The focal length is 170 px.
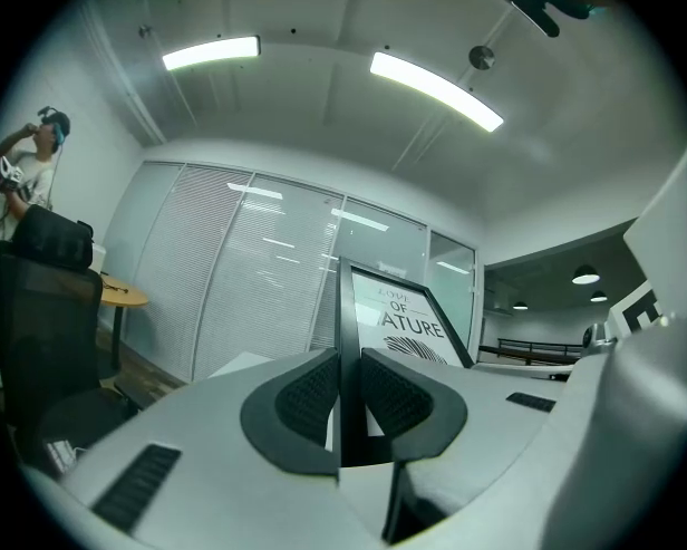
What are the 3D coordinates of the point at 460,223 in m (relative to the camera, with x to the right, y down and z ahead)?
(1.782, -0.778, 2.207)

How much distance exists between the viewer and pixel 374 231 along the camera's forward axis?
1.91m

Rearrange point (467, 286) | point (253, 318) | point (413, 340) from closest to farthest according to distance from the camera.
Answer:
point (413, 340), point (253, 318), point (467, 286)

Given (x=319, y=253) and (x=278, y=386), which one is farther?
(x=319, y=253)

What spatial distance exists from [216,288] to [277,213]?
3.327 ft

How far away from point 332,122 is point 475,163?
7.847ft

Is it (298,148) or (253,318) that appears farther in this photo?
(298,148)

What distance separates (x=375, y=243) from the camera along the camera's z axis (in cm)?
188.4

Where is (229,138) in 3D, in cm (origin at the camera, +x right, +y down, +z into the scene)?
(-165.4, -193.8, 173.8)

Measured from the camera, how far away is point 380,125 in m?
1.91

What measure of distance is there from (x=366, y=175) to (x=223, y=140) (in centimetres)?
214.9

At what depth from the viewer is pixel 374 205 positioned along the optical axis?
1947 millimetres

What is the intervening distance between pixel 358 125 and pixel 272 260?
7.500ft

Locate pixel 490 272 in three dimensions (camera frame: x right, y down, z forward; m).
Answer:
(2.375, -0.020, 2.220)

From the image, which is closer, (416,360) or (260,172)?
(416,360)

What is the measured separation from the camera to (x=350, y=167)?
1.99 m

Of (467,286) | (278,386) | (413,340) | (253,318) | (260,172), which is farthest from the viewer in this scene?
(467,286)

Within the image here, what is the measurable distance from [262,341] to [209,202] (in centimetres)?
169.9

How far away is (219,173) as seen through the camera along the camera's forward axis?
1660 mm

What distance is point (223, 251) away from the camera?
5.108ft

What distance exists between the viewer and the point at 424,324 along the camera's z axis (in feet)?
0.56

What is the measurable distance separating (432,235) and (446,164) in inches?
53.99

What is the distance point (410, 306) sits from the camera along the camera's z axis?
0.626 feet
